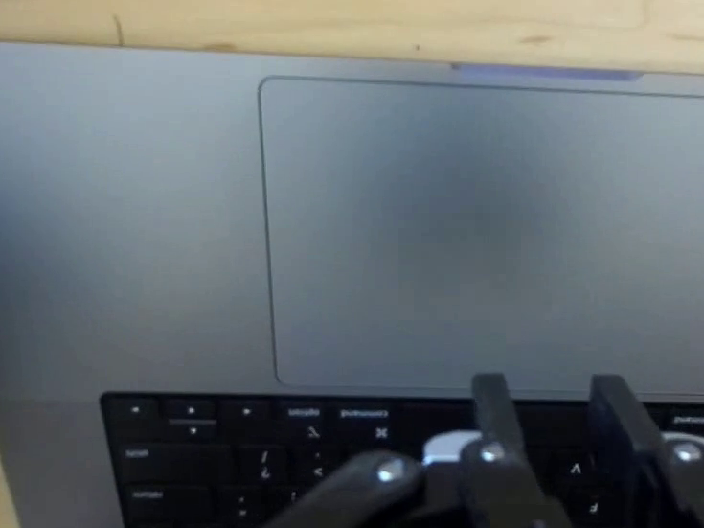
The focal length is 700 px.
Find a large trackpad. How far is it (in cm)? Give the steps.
Position in the image: (526, 231)
Endpoints: (531, 390), (538, 90)
Apparent size = √((538 − 531)² + (390 − 90)²) = 300 px
Real size ≈ 9.9 cm
Depth = focal length × real size / apparent size = 700 × 9.9 / 300 = 23.1 cm
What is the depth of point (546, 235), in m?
0.219
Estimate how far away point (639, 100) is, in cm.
20.1
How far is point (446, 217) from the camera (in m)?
0.214
